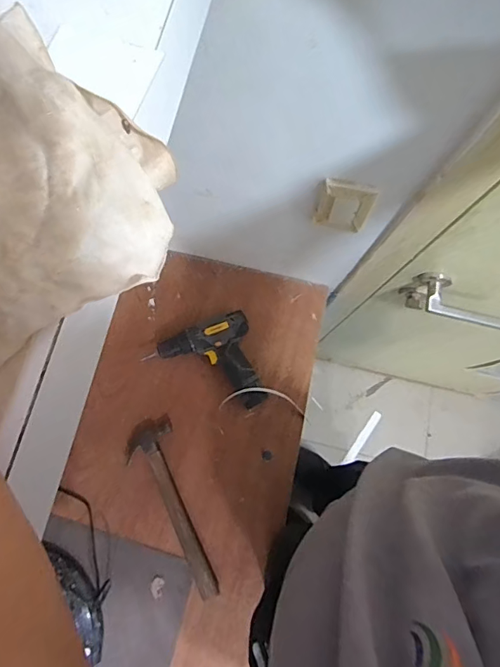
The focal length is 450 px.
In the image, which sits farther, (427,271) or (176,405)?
(176,405)

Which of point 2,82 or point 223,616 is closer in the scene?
point 2,82

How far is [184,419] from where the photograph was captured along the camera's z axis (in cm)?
91.5

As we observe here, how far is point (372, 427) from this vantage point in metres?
1.851

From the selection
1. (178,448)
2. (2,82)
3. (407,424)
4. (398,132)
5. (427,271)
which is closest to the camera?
(2,82)

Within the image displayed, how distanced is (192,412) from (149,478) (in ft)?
0.495

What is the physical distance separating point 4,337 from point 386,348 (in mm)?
1737

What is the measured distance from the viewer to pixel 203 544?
34.85 inches

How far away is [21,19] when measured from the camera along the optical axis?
189mm

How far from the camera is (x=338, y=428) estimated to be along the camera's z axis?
1819 mm

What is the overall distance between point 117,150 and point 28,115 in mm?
41

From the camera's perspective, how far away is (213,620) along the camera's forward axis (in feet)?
2.849

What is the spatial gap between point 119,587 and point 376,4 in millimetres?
965

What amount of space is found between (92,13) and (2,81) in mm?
69

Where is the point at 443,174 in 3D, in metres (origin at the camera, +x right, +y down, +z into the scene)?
(0.220, -0.184, 0.520)

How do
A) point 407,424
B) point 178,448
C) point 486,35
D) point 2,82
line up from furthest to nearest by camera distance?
1. point 407,424
2. point 178,448
3. point 486,35
4. point 2,82

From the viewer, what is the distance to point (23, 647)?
118mm

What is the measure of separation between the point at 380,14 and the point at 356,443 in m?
1.647

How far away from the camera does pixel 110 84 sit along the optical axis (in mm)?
201

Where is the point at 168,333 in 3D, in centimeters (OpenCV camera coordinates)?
(-17.4, -0.2, 94.2)

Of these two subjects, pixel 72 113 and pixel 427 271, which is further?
pixel 427 271

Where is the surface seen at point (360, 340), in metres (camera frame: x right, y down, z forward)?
(0.425, 0.020, 1.807)

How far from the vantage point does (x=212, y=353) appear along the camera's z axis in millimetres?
915
